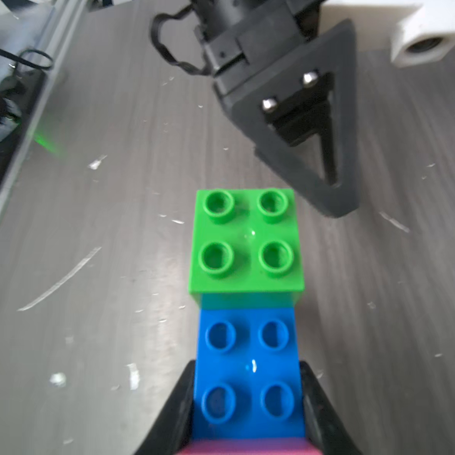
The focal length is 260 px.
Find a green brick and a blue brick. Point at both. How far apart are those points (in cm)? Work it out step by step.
Green brick: pixel (246, 253), depth ≈ 7.8 cm
Blue brick: pixel (246, 380), depth ≈ 7.5 cm
Difference in the image plane ≈ 3.4 cm
Depth difference = 7.8 − 7.5 = 0.3 cm
Straight-line distance = √(difference in the image plane² + depth difference²) = √(3.4² + 0.3²) = 3.4 cm
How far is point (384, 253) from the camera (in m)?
0.181
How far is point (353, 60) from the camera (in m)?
0.123
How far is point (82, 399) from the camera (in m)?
0.182
